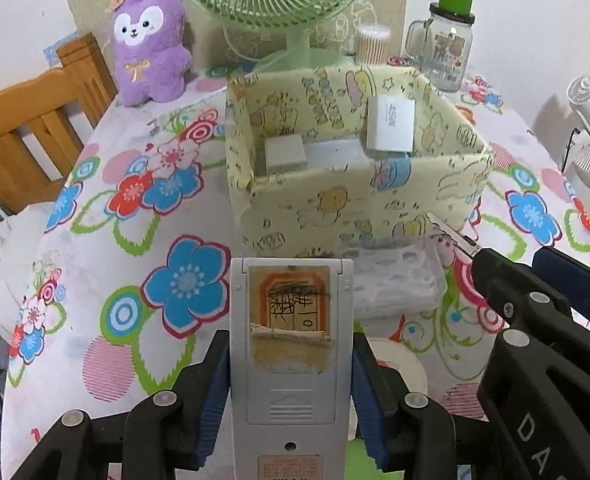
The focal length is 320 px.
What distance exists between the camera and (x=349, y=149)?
0.333 m

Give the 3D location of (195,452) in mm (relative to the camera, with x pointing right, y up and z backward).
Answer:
(-23, -49, -59)

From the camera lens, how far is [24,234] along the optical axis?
385mm

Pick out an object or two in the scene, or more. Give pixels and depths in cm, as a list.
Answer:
- grey remote (291, 391): 9.9 cm

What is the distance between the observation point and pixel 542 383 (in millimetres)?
42

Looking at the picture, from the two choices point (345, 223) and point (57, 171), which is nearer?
point (345, 223)

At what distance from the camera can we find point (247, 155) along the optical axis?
25.1cm

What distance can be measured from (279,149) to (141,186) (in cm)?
16.9

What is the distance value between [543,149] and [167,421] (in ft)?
1.774

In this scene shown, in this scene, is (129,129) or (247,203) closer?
(247,203)

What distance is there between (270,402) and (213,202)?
24.6cm

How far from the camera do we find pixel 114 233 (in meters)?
0.298

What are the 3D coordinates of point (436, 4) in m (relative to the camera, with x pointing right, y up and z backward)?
(0.214, 0.358, -0.346)

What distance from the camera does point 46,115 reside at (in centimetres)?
47.9

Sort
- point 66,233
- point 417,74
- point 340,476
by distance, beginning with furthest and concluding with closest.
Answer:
point 66,233
point 417,74
point 340,476

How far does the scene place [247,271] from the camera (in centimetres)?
10.7

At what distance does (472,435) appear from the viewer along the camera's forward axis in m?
0.061

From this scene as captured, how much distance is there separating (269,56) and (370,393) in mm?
521
